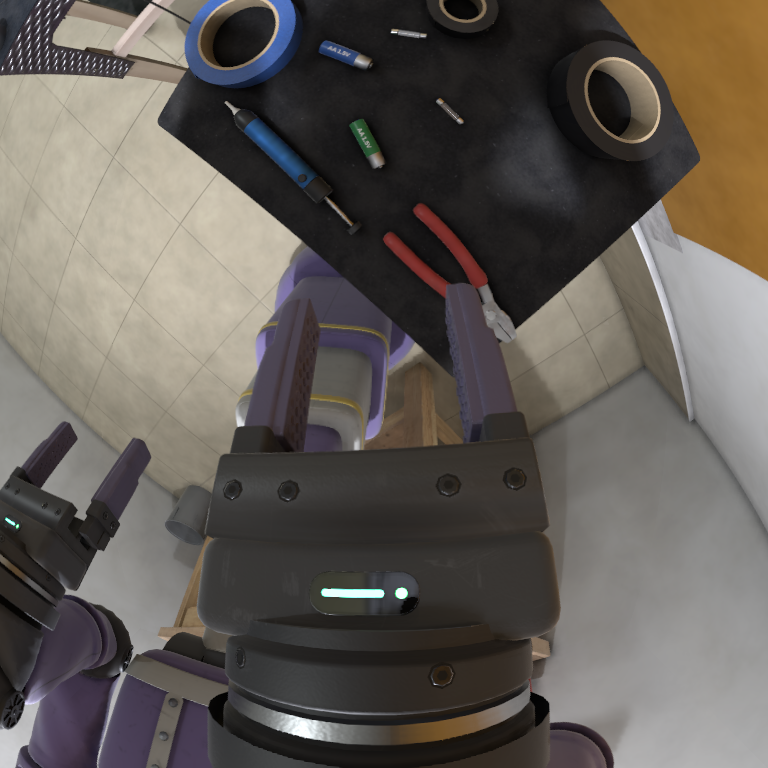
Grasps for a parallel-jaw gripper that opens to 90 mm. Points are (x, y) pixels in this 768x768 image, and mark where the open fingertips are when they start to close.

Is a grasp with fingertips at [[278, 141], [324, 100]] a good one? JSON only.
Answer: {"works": false, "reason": "finger_hits_object"}

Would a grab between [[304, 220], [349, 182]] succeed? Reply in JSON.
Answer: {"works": false, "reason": "off_balance"}

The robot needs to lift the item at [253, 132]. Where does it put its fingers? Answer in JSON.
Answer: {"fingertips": [[262, 161], [291, 131]]}

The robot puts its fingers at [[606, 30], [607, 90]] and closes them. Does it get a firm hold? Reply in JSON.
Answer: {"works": true}

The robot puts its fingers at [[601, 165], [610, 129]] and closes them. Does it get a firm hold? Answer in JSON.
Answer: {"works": true}

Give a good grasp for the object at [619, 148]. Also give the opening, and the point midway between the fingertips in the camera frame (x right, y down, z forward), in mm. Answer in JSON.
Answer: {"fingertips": [[616, 126], [628, 168]], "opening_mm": 44, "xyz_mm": [227, -225, 238]}

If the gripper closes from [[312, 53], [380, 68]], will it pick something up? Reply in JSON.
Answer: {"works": true}

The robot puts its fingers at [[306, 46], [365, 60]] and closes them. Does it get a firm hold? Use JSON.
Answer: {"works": false, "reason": "finger_hits_object"}

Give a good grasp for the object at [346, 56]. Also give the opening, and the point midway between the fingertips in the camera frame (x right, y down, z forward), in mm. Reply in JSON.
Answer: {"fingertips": [[338, 72], [356, 42]], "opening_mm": 36, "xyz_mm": [-32, -292, 229]}

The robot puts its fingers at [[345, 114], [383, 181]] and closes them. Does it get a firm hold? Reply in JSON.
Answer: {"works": true}

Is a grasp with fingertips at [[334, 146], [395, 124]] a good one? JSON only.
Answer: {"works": true}

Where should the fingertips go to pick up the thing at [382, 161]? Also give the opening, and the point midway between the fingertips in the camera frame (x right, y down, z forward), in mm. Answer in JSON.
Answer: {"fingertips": [[351, 153], [387, 136]], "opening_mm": 36, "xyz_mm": [-13, -218, 279]}

